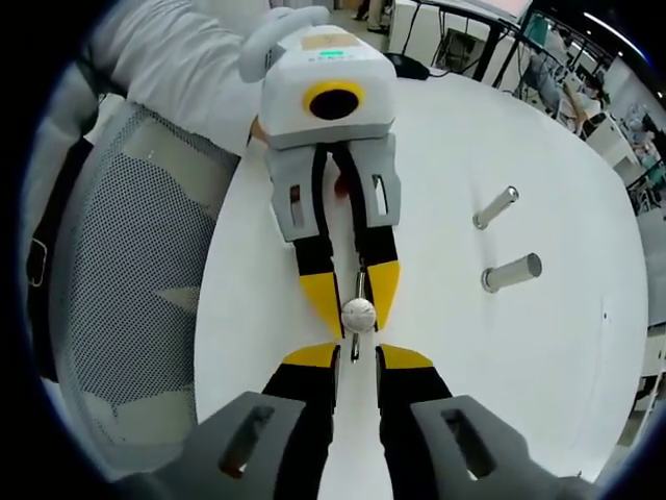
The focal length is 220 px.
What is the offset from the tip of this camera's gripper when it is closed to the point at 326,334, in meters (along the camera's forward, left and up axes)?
(0.047, 0.020, -0.007)

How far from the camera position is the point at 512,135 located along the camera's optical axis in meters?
0.249

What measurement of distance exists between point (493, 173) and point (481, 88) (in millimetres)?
263

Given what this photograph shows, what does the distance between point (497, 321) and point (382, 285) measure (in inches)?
5.51

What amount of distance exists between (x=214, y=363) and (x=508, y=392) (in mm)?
296

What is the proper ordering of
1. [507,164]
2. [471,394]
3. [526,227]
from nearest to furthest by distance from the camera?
1. [471,394]
2. [526,227]
3. [507,164]

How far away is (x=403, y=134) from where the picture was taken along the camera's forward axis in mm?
237

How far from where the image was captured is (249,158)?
22.9 centimetres

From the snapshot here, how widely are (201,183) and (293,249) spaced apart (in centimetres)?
16.1

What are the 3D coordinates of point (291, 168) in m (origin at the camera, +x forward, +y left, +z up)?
(0.126, 0.033, 0.051)

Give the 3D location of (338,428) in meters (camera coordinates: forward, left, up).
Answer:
(0.146, 0.006, -0.153)

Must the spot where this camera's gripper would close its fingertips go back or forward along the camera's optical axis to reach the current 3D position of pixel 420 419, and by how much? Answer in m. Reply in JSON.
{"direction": "back", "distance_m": 0.077}

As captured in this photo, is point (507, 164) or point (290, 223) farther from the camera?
point (507, 164)

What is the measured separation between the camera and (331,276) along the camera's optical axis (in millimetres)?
128

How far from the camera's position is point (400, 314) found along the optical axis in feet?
0.580

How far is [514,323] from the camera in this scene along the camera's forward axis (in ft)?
0.553

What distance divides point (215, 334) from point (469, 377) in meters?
0.240

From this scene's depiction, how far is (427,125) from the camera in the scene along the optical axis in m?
0.244

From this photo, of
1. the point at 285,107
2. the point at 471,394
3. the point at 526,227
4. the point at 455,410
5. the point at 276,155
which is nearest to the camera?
the point at 455,410

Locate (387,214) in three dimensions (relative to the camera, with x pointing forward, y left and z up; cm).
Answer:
(13.2, -2.6, 2.3)

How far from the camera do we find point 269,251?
195 mm

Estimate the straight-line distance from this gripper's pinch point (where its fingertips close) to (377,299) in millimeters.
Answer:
37

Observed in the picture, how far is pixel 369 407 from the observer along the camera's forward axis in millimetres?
152

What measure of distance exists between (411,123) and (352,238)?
7.12 inches

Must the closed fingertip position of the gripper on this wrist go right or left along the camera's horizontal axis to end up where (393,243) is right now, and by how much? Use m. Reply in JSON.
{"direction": "right", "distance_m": 0.025}

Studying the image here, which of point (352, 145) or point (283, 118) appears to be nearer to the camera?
point (283, 118)
